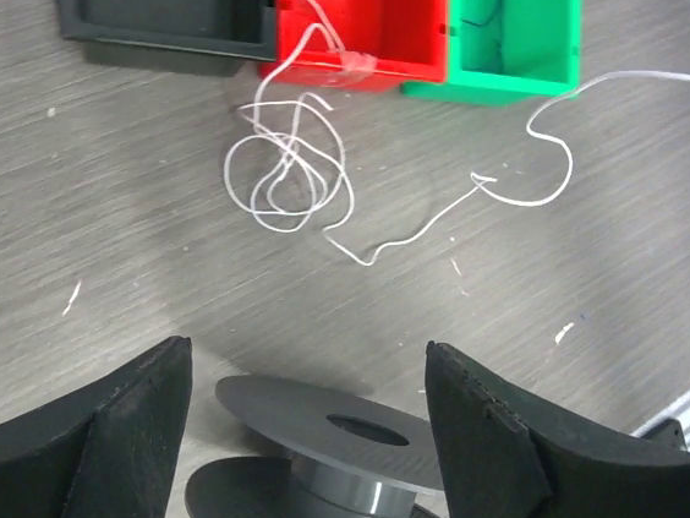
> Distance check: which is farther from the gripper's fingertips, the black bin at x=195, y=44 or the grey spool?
black bin
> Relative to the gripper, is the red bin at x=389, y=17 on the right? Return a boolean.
True
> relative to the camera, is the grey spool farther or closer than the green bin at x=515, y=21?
closer
